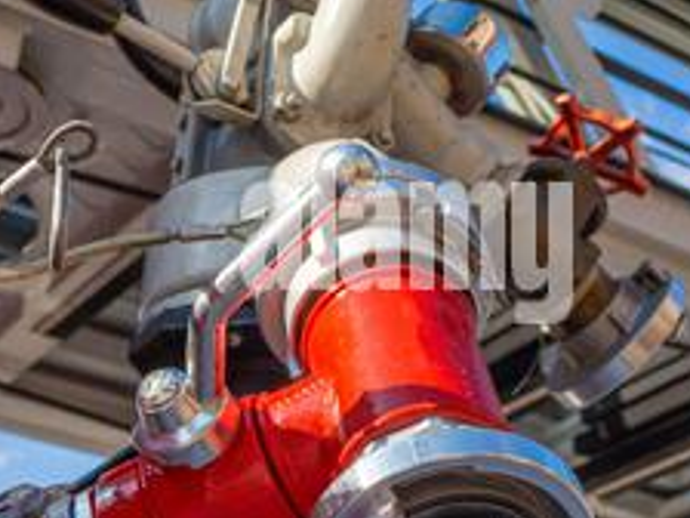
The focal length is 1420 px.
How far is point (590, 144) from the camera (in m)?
1.098
